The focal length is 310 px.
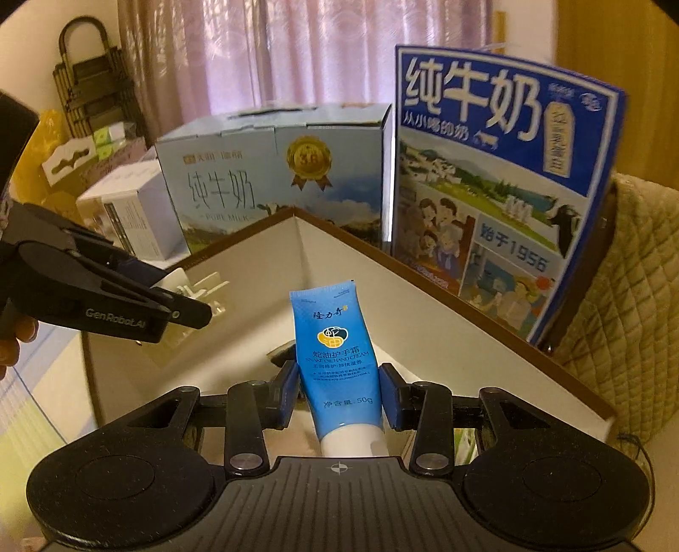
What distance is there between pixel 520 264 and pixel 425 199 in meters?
0.126

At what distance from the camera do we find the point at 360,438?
111 mm

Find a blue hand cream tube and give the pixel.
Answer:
(335, 353)

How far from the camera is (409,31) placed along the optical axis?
807 millimetres

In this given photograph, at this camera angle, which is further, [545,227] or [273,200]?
[273,200]

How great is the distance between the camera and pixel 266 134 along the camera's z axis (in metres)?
0.283

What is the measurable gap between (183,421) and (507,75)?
29.1 cm

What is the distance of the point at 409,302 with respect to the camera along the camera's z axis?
25.1 centimetres

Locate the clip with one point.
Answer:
(191, 289)

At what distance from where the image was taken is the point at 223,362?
324 millimetres

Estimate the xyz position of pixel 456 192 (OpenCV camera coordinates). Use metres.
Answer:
(0.116, -0.100, 0.289)

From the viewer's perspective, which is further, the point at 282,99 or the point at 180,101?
the point at 180,101

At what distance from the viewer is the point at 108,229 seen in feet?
1.430

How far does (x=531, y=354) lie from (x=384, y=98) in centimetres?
118.1

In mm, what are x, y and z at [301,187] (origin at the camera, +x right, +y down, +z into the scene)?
(-39, -111, 318)

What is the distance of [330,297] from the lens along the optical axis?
0.617ft

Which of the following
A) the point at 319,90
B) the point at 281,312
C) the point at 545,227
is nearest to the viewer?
the point at 545,227

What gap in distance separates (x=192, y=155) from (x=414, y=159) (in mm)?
251

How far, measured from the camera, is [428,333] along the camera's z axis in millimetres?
251
